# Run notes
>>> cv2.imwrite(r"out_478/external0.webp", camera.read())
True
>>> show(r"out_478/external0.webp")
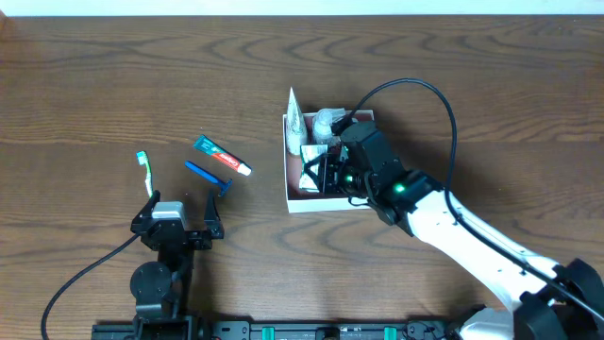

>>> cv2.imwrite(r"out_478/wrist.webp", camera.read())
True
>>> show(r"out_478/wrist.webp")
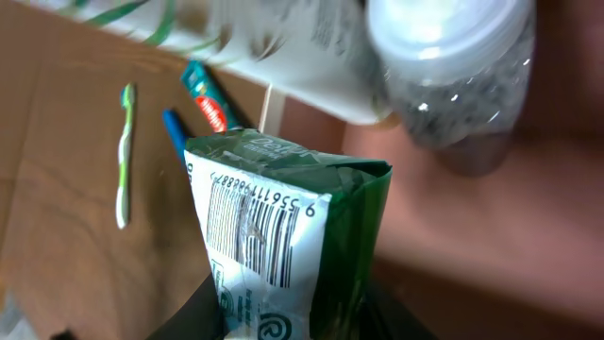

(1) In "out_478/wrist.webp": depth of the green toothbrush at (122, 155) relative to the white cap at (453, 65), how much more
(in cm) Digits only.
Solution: 30.8
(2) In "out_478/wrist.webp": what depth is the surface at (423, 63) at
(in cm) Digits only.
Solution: 9.0
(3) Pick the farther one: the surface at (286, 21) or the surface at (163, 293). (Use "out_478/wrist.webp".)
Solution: surface at (163, 293)
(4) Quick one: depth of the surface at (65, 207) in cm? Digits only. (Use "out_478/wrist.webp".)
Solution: 48.5
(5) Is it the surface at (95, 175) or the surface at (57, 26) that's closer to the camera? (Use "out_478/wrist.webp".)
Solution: surface at (95, 175)
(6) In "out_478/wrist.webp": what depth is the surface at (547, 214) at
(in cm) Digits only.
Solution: 16.0
